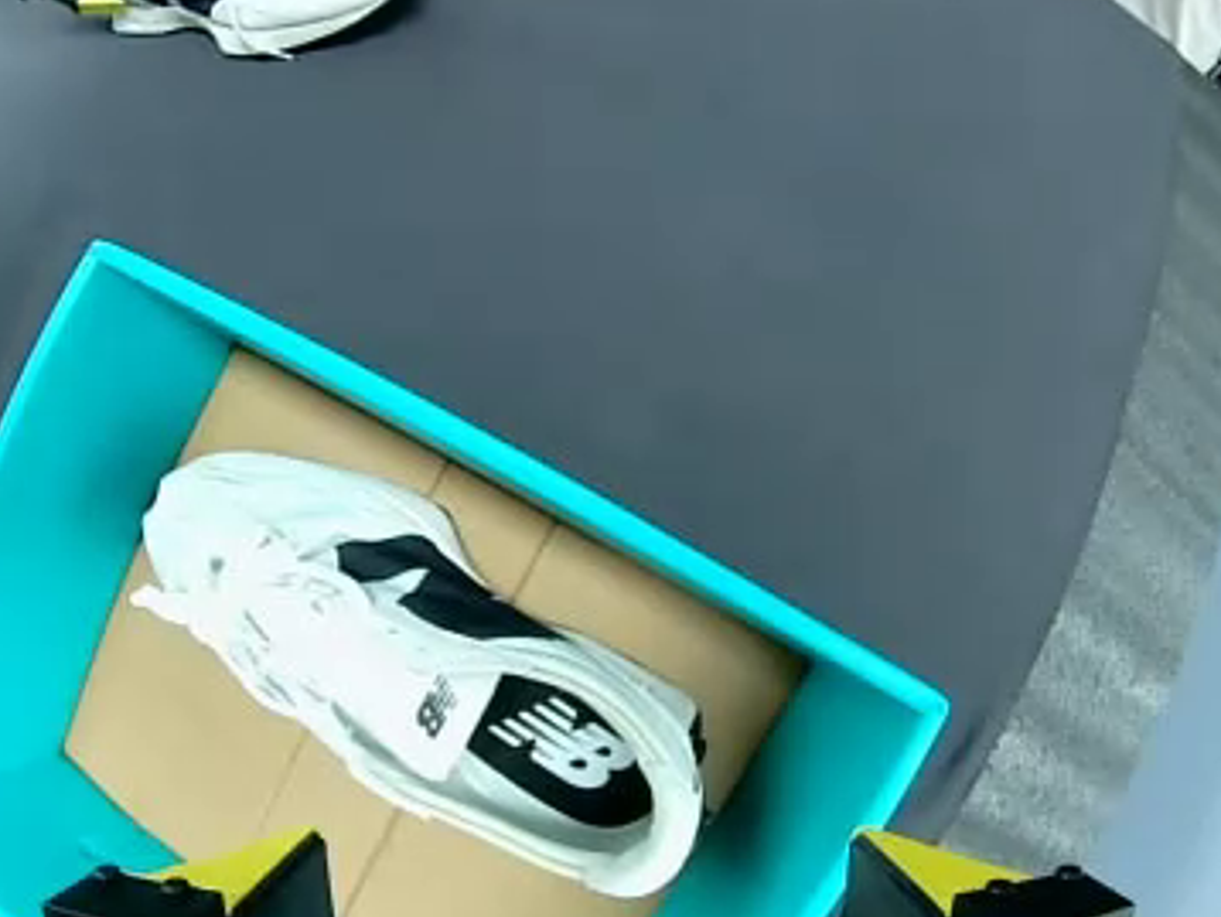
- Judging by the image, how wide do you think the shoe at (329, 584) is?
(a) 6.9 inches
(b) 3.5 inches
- (b)
